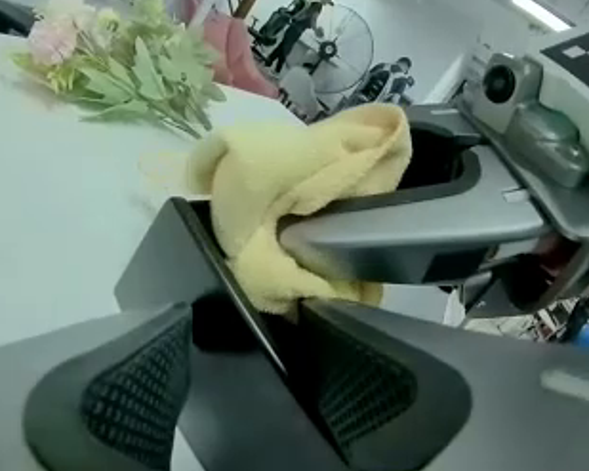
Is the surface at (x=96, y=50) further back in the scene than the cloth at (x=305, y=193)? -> Yes
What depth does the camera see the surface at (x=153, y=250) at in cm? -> I'd say 11.5 centimeters.
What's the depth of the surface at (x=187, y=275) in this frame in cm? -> Looks like 10.9 centimeters.
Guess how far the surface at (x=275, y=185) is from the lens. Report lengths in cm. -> It's roughly 10.0 centimeters from the lens.
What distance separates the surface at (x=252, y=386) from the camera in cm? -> Somewhere near 10.5 centimeters.
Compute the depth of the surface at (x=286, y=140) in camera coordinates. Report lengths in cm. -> The depth is 10.1 centimeters.
